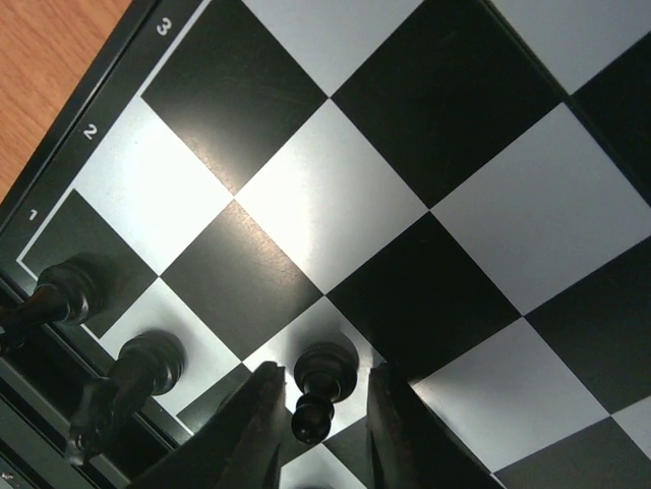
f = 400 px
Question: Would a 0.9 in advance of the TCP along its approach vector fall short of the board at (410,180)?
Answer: Nope.

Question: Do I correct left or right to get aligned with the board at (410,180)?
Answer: right

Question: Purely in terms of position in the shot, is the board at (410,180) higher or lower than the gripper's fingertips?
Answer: Higher.

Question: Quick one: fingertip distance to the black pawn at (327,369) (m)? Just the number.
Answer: 0.005

